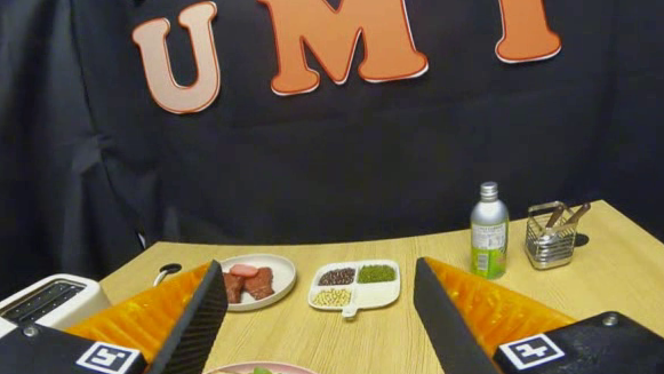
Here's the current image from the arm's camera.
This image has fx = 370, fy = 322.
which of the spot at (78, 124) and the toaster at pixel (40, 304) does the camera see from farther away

spot at (78, 124)

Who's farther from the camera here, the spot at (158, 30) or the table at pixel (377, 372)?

spot at (158, 30)

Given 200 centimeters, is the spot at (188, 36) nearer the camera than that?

Yes.

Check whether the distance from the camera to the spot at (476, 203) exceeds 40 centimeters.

Yes.

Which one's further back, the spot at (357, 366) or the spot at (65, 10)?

spot at (65, 10)

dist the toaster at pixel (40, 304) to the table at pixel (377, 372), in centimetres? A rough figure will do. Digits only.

47

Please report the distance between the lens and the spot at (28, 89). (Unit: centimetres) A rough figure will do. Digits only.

88

